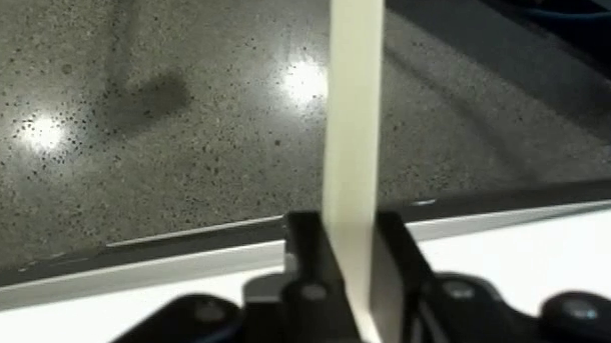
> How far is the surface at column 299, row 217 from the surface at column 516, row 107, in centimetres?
112.1 cm
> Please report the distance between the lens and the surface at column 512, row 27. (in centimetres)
123.8 cm
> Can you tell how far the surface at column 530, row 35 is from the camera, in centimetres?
123.6 cm
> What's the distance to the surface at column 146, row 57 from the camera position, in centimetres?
124.7 cm
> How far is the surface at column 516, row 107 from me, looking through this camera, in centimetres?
123.2 cm
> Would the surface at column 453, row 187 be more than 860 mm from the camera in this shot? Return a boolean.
true
